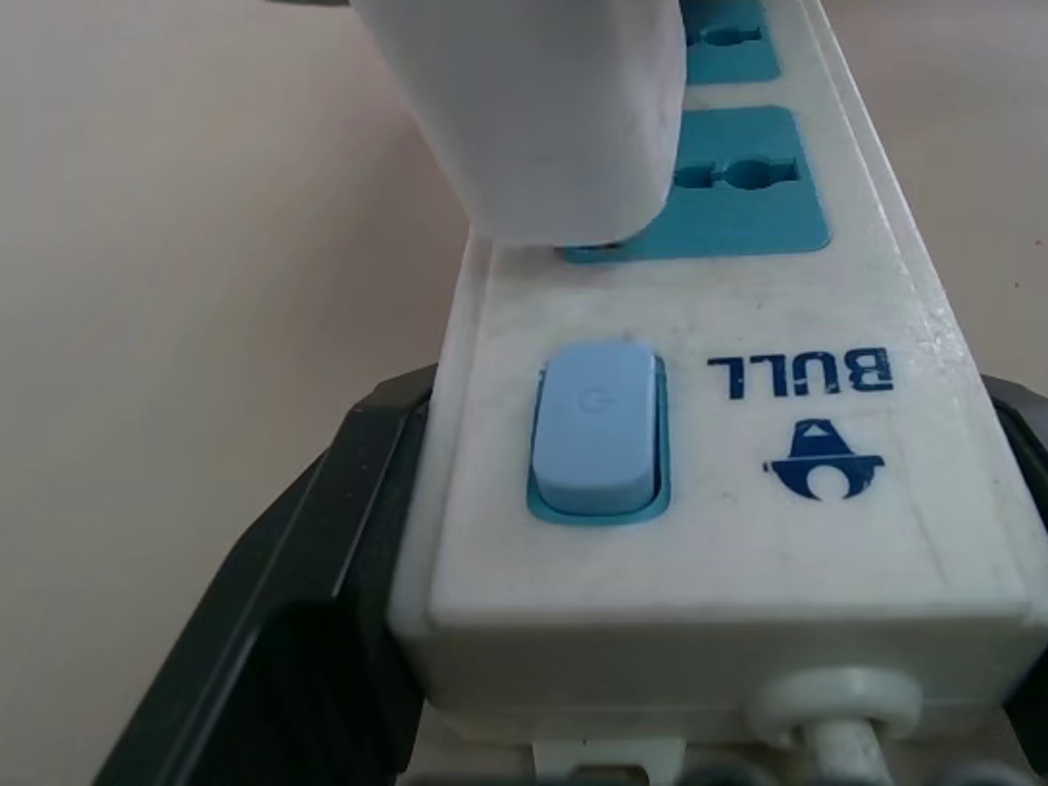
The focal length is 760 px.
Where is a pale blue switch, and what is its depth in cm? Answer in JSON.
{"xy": [595, 429], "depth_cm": 6.6}
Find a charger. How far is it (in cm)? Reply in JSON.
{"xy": [520, 75], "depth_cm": 6.1}
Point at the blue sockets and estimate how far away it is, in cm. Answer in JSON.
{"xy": [747, 191], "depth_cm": 9.2}
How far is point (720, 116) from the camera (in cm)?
10.4
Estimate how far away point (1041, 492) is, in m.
0.07
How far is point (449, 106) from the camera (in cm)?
6.4
